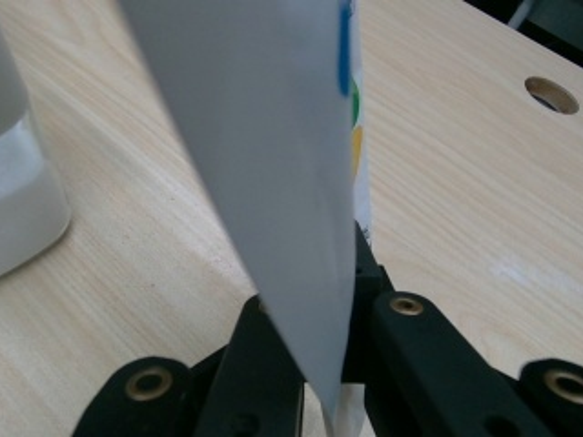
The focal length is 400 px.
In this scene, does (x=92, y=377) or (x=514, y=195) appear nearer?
(x=92, y=377)

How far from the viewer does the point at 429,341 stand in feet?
0.211

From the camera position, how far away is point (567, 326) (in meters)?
0.207

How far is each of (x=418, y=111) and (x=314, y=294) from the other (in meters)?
0.256

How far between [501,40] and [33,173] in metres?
0.417

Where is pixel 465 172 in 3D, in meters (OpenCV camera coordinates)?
(0.114, -0.030, 0.260)

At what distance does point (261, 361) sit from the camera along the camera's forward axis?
0.204ft

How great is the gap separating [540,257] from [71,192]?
256 millimetres

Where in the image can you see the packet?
[281, 164]

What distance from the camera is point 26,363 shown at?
5.66 inches

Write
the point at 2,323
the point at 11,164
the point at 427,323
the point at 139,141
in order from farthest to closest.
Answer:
the point at 139,141 → the point at 2,323 → the point at 11,164 → the point at 427,323

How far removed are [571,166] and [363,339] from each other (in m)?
0.291

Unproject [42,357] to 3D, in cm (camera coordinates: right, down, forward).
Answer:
(-9.3, 5.2, 14.6)

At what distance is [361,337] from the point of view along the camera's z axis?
3.17 inches

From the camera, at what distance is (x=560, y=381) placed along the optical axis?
0.058m

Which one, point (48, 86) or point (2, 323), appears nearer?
point (2, 323)

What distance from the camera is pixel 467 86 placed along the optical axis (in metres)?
0.323

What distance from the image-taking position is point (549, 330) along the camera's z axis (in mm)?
203
